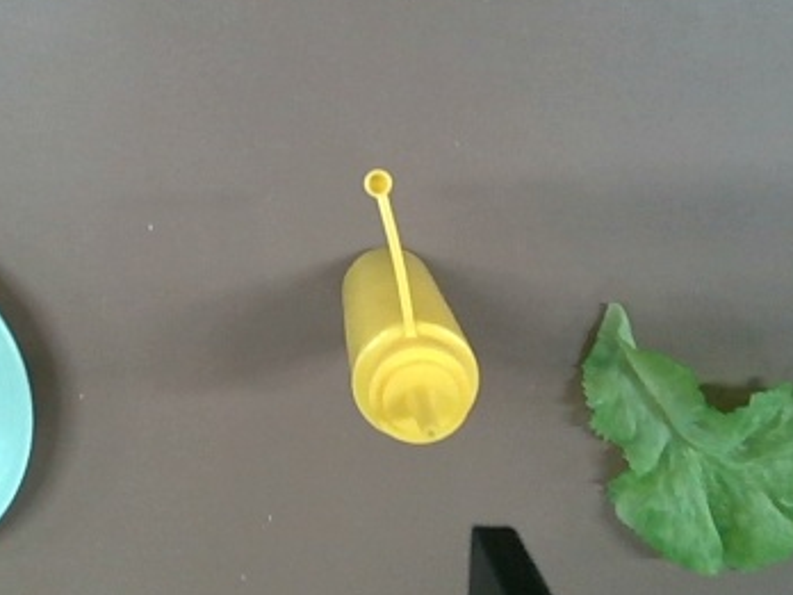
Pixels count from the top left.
the leaf L/R of the jaws - Right.
the yellow squeeze bottle forward offset from the fingertips along the gripper's pointing direction - 16 cm.
remaining TCP advance to the leaf - 29 cm.
L/R of the yellow squeeze bottle w.r.t. gripper - Right.
